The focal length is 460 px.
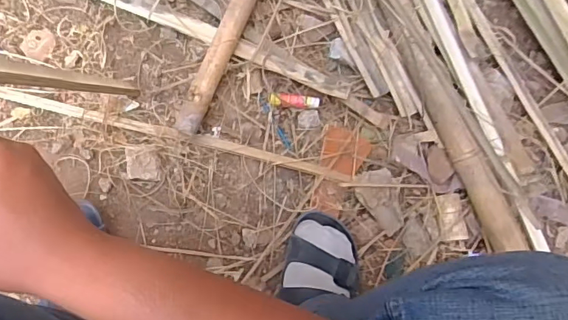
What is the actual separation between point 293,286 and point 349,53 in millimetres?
355

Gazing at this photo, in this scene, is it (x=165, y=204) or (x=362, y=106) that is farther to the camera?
(x=362, y=106)

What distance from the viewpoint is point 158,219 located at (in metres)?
0.658

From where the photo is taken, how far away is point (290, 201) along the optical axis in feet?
2.331

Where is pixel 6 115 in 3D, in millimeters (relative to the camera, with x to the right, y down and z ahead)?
(-406, -67, 611)

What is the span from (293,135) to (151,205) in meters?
0.242

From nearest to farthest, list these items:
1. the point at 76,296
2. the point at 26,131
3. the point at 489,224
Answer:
1. the point at 76,296
2. the point at 26,131
3. the point at 489,224

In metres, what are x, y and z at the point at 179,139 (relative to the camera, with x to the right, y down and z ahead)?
(-0.155, -0.030, 0.652)

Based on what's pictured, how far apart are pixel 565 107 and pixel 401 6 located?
330 mm

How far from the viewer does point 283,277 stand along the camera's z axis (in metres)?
0.655

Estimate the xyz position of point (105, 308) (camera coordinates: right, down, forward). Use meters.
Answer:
(-0.100, 0.083, 0.239)

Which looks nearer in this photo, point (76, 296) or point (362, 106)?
point (76, 296)

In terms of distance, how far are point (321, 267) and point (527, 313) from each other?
0.370 m

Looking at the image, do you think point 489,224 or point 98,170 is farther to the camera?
point 489,224

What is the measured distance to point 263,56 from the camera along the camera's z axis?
68.5 cm

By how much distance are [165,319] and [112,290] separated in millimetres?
34

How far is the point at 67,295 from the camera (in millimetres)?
236

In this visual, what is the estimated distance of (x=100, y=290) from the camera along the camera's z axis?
240 mm

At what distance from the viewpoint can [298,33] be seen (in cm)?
72.5

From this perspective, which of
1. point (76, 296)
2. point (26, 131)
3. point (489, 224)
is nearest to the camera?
point (76, 296)

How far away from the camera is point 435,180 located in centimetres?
73.8

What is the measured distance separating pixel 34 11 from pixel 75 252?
54.6 centimetres

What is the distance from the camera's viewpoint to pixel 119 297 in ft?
0.788
